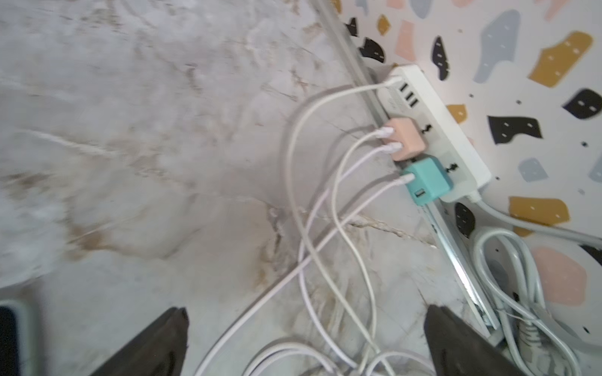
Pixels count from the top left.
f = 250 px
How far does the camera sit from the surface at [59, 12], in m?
0.229 m
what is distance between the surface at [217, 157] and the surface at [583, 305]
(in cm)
36.7 cm
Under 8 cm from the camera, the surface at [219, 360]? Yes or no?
no
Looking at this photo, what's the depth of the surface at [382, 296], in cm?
22.6 cm
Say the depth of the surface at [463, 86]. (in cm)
26.2 cm
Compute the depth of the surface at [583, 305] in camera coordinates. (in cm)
23.6 cm
